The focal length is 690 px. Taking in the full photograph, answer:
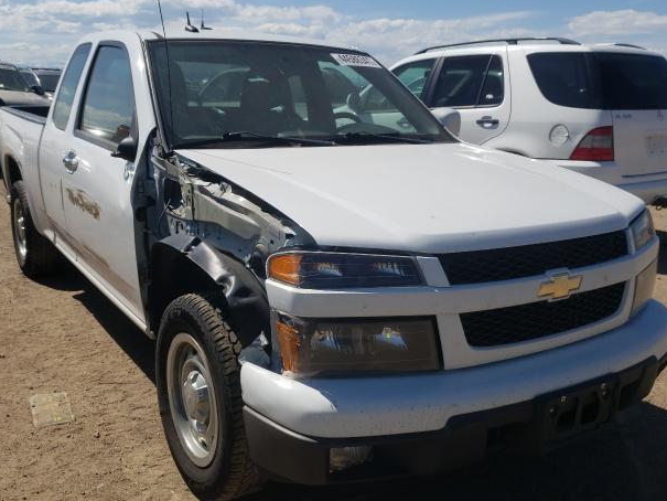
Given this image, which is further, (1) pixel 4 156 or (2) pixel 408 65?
(2) pixel 408 65

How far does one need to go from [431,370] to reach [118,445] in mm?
1762

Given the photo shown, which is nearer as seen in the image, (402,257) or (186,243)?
(402,257)

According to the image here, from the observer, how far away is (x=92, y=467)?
3.01 m

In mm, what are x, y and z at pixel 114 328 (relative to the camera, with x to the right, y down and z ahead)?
(-1500, 532, 4681)

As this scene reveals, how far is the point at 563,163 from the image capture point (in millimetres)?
6150

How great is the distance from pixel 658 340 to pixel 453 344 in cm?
100

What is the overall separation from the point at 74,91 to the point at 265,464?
306 cm

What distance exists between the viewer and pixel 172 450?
2.92 metres

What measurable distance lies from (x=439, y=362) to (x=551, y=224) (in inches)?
25.4

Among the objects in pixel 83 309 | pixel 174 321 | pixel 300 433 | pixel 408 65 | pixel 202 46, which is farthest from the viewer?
pixel 408 65

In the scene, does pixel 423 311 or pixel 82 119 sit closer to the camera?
pixel 423 311

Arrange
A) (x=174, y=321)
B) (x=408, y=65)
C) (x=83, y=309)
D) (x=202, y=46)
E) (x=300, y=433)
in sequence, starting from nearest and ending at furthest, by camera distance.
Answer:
(x=300, y=433) → (x=174, y=321) → (x=202, y=46) → (x=83, y=309) → (x=408, y=65)

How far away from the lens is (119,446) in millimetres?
3187

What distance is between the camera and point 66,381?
152 inches

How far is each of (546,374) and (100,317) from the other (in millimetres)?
3526

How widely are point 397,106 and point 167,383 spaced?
6.77 feet

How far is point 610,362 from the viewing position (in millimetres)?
2419

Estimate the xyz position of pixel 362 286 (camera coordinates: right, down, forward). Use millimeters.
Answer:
(88, 110, 2105)

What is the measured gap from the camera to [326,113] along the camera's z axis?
3.72m

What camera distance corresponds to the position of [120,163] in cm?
335

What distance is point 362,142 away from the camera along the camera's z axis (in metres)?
3.49

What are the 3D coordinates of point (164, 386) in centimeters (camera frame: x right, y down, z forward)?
(-73, 59, 297)
